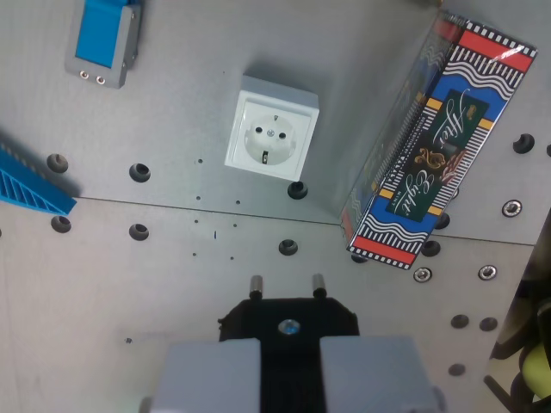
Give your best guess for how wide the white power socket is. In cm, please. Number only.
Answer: 5.9
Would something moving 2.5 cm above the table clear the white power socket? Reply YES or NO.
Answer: NO.
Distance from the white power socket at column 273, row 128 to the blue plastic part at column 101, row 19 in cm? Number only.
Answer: 14.3
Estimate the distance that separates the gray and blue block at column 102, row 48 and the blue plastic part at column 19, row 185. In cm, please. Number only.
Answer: 14.3
